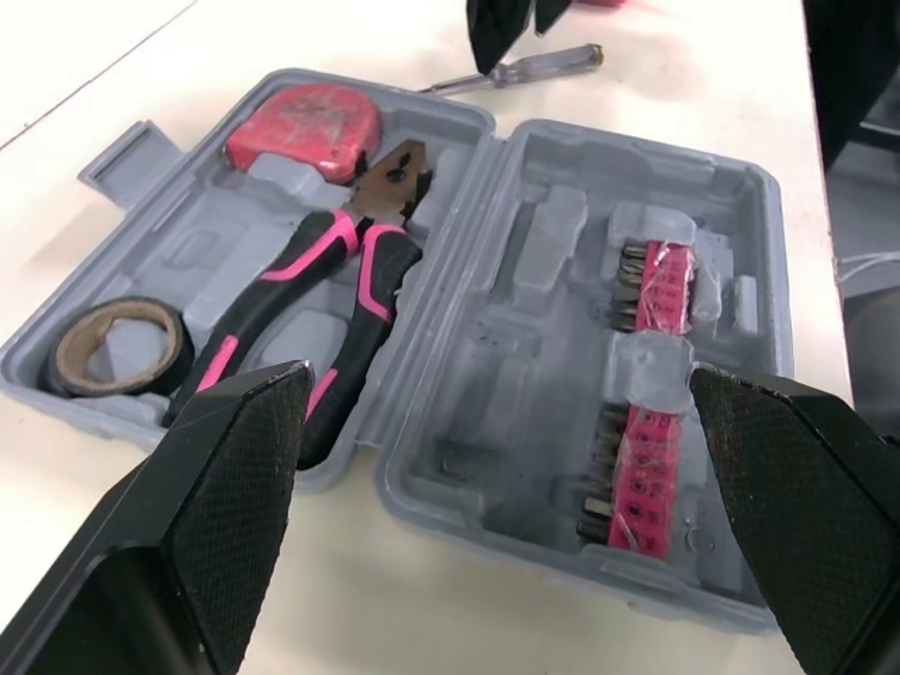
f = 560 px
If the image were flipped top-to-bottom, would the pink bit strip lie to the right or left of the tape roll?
right

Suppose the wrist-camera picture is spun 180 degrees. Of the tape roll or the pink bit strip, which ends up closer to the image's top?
the tape roll

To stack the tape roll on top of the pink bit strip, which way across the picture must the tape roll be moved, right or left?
right

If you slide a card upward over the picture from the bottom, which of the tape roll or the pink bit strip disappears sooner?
the tape roll

